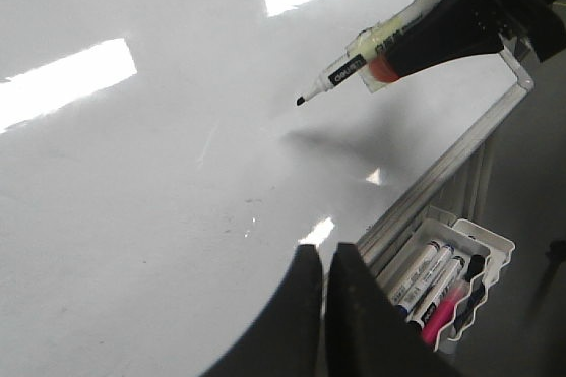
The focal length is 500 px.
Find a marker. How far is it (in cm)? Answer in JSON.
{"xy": [373, 41], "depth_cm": 33.7}
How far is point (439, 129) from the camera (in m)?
0.484
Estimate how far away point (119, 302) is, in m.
0.267
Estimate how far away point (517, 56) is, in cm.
68.0
